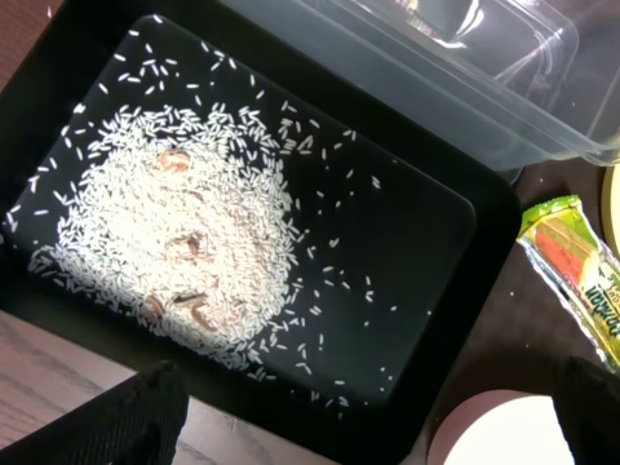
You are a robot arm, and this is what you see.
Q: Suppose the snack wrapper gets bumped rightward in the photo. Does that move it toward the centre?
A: no
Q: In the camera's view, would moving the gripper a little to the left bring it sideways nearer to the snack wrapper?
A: no
